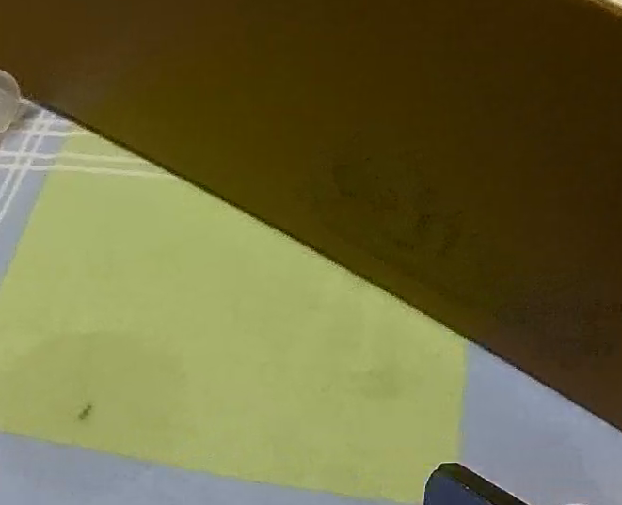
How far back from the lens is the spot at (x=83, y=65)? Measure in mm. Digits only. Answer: 213
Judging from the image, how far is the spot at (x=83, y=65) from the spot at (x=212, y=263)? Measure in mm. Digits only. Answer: 77
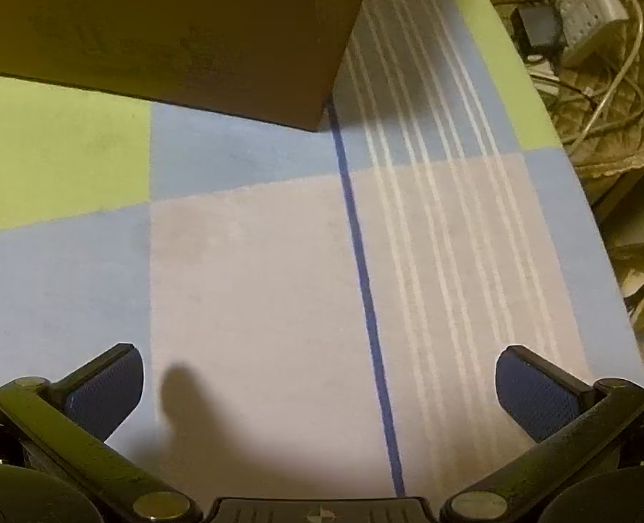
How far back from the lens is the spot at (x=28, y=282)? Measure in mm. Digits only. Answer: 186
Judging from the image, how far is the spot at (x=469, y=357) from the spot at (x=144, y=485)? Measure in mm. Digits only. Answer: 130
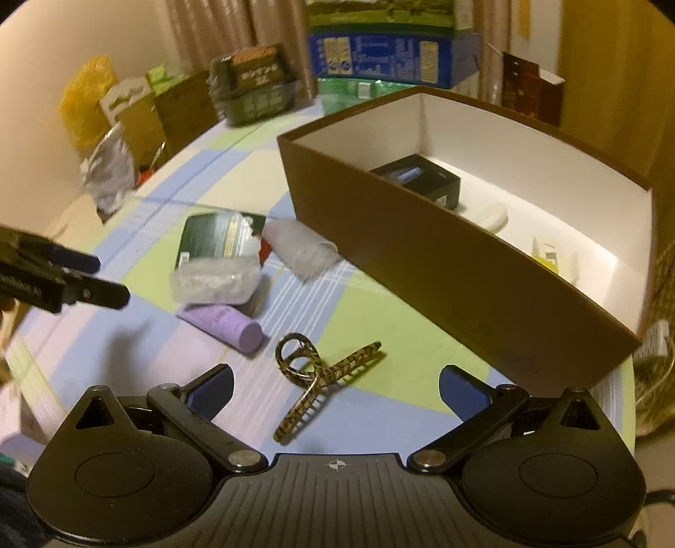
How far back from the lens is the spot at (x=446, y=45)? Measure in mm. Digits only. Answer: 349
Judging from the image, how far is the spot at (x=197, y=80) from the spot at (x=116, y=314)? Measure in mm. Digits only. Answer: 1260
